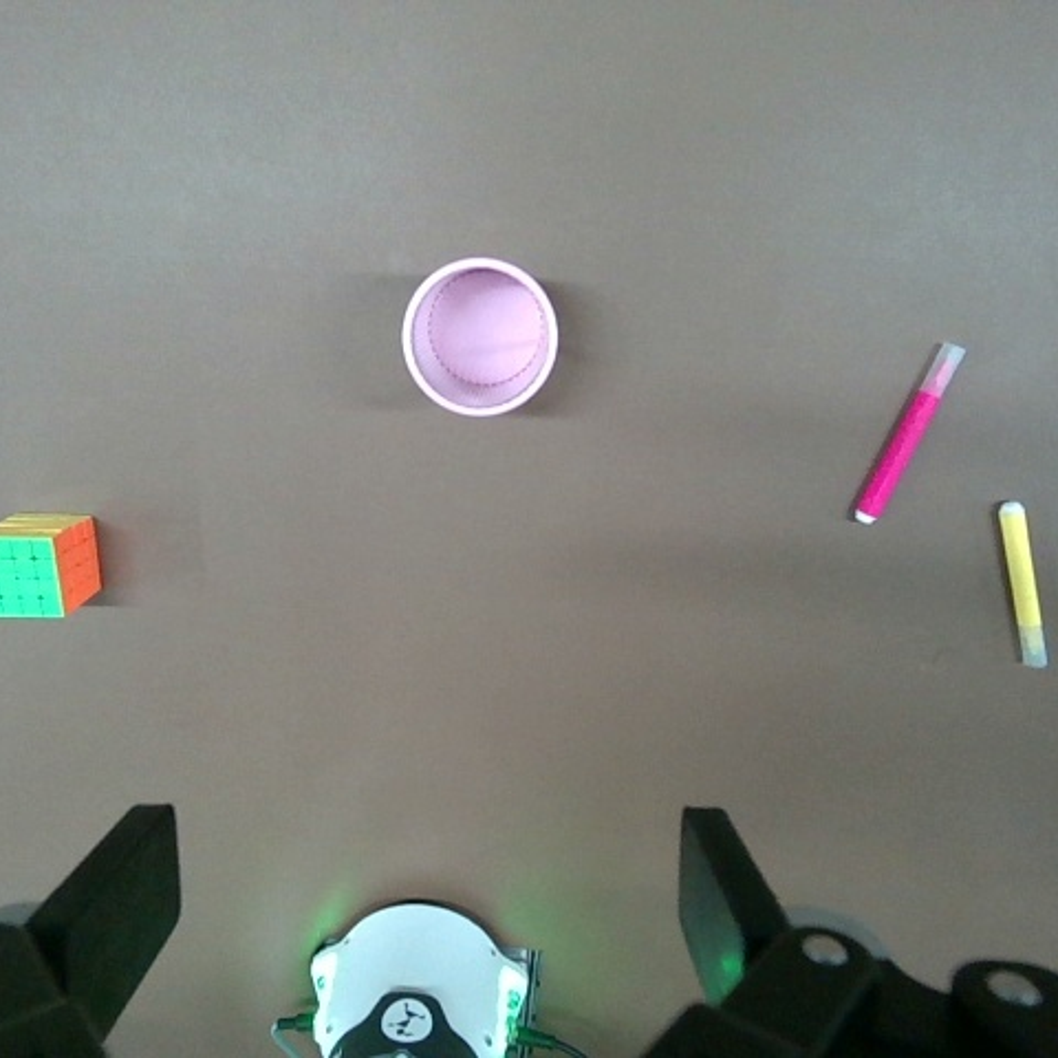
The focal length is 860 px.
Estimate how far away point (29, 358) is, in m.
0.604
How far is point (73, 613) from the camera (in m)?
0.662
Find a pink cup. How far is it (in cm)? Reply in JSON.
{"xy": [479, 325], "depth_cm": 58.3}
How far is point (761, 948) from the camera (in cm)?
11.3
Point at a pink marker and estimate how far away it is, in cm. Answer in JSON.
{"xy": [920, 413], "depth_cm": 58.6}
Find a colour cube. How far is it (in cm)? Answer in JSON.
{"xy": [38, 560], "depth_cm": 58.6}
